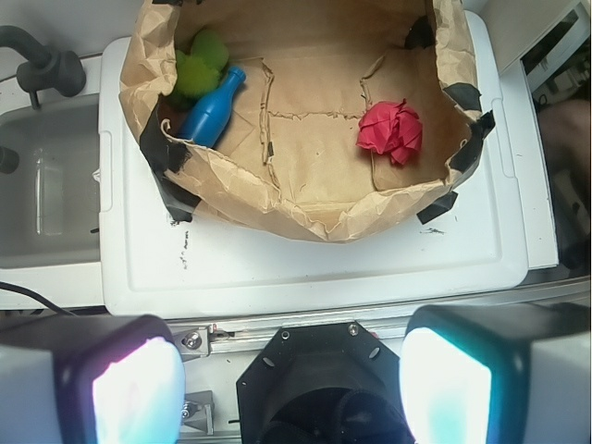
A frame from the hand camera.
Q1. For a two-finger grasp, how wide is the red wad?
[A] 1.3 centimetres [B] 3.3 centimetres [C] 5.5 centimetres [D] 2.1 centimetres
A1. C

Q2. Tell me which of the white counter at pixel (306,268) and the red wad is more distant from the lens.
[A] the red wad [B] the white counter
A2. B

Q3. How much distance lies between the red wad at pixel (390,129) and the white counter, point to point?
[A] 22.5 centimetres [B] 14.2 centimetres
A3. B

